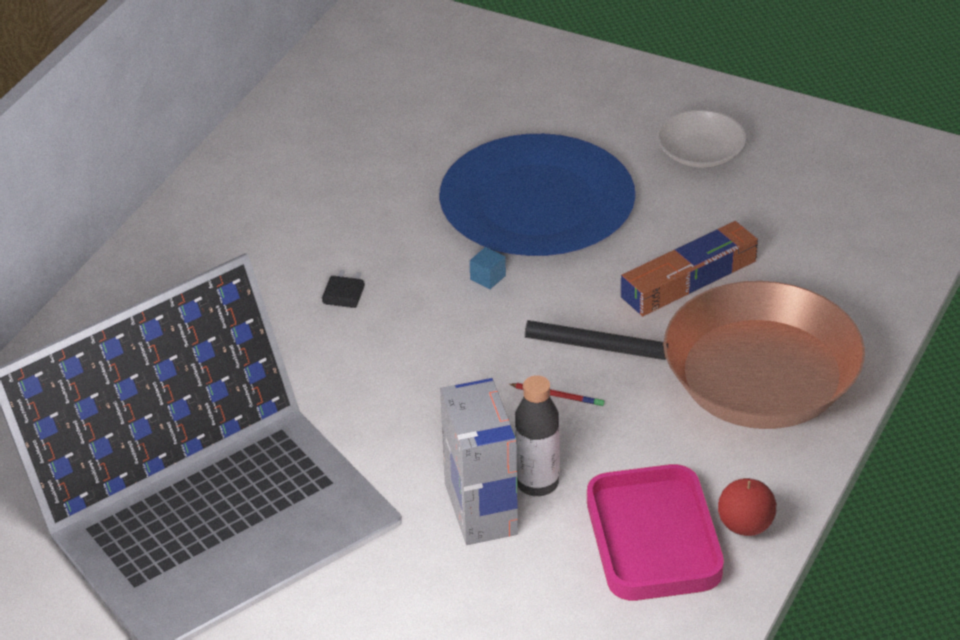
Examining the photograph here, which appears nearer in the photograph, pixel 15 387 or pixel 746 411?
pixel 15 387

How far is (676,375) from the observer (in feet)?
8.867

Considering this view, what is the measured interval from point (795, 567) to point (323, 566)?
0.524 m

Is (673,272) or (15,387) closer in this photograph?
(15,387)

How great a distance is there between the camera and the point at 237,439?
2.686 metres

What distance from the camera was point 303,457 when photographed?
8.734 feet

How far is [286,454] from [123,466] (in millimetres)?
190

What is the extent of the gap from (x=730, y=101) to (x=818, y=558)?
2.598ft

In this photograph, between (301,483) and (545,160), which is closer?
(301,483)

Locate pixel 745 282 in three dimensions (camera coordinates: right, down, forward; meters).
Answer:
(0.328, -0.046, 2.825)

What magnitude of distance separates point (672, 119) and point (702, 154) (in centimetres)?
6.8

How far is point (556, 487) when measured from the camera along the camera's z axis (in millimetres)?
2631

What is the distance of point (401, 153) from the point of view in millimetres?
3109

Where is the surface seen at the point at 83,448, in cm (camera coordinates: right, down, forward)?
(-44.8, 14.5, 258.2)

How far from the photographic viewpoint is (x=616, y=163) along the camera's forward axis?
3.058 meters

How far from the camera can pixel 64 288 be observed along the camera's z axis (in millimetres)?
2915

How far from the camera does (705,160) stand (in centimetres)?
307.5
